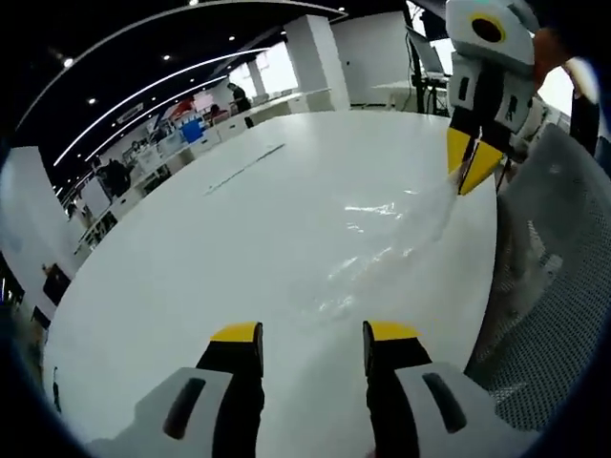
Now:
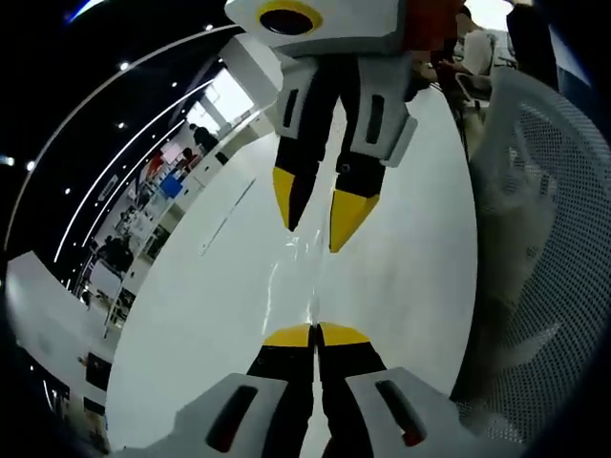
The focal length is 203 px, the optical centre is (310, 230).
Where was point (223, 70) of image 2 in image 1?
[282, 43]
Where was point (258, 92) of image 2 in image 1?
[306, 76]
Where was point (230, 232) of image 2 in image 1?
[243, 181]
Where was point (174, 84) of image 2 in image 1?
[231, 38]
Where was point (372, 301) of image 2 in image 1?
[386, 283]
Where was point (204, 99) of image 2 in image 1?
[253, 64]
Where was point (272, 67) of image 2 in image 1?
[329, 56]
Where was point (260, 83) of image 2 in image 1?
[311, 68]
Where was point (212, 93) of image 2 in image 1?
[262, 61]
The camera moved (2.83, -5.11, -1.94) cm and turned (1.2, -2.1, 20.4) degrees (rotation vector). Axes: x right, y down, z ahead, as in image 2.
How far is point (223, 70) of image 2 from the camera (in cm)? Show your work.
Same point in image 1: (282, 43)
Lens distortion: too large to triangulate
Depth ≈ 351.9 cm
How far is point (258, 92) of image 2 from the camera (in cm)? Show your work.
Same point in image 1: (306, 76)
Lens distortion: too large to triangulate
Depth ≈ 349.4 cm
